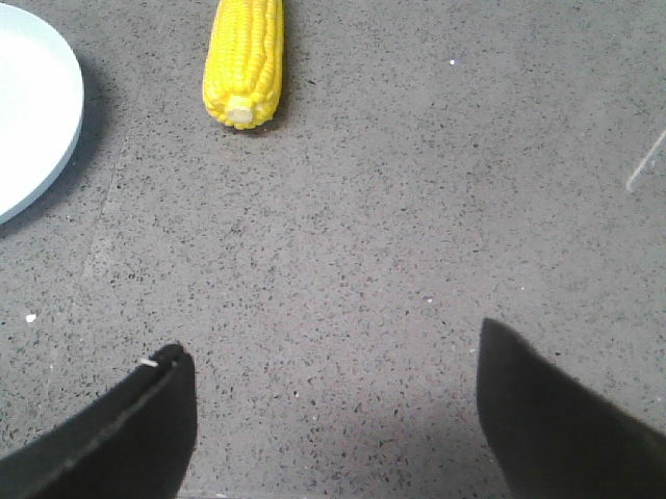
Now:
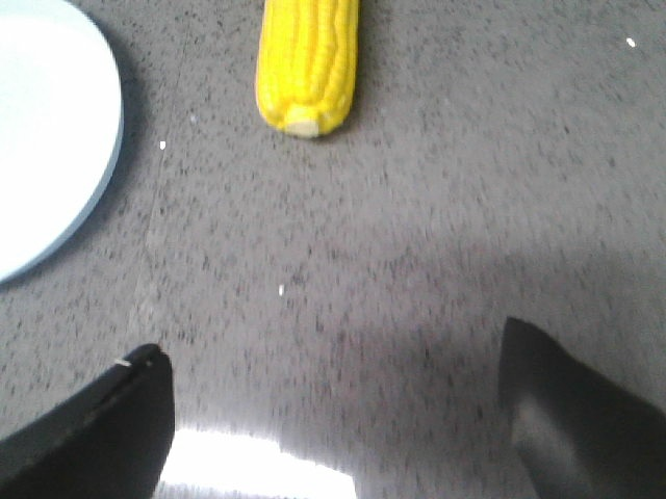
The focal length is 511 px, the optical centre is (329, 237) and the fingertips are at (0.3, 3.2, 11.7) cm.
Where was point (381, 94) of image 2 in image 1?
[302, 104]
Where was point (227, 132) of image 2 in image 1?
[177, 131]
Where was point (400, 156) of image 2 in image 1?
[318, 144]
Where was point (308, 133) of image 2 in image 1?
[244, 119]
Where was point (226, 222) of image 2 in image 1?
[174, 193]
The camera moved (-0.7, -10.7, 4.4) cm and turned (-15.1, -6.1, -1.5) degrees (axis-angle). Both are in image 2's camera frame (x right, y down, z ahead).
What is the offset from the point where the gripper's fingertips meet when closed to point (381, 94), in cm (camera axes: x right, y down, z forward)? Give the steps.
Same point in image 1: (302, 104)
Lens distortion: small
Corrected for the turn = (302, 104) rotated by (15.1, 6.1, 1.5) degrees = (363, -55)
Disparity in y = -55 - 94 = -149 px
Pixels from centre = -55 - 237 = -292 px
Depth = (focal length · move down - pixels from centre · move ahead) / disparity = (511 · (-10.7) - (-292) · 4.4) / (-149) = (-5467.7 - (-1284.8)) / (-149) = -4182.9 / (-149) = 28.1 cm
Right of the camera = (x - centre x) · depth / focal length = (381 - 329) · 28.1 / 511 = 2.9 cm
Down from the camera = (y - centre y) · depth / focal length = (94 - 237) · 28.1 / 511 = -7.9 cm
Offset = (right, down, depth) - fingertips = (2.9, -7.9, 28.1) - (0.3, 3.2, 11.7) = (2.6, -11.1, 16.4) cm
Between the fingers? no
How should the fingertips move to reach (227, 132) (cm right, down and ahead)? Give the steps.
Same point in image 1: (177, 131)
Lens distortion: small
Corrected for the turn = (177, 131) rotated by (15.1, 6.1, 1.5) degrees = (228, -20)
Disparity in y = -20 - 132 = -152 px
Pixels from centre = -20 - 237 = -257 px
Depth = (focal length · move down - pixels from centre · move ahead) / disparity = (511 · (-10.7) - (-257) · 4.4) / (-152) = (-5467.7 - (-1130.8)) / (-152) = -4336.9 / (-152) = 28.5 cm
Right of the camera = (x - centre x) · depth / focal length = (227 - 329) · 28.5 / 511 = -5.7 cm
Down from the camera = (y - centre y) · depth / focal length = (132 - 237) · 28.5 / 511 = -5.9 cm
Offset = (right, down, depth) - fingertips = (-5.7, -5.9, 28.5) - (0.3, 3.2, 11.7) = (-6.0, -9.1, 16.8) cm
Between the fingers? no
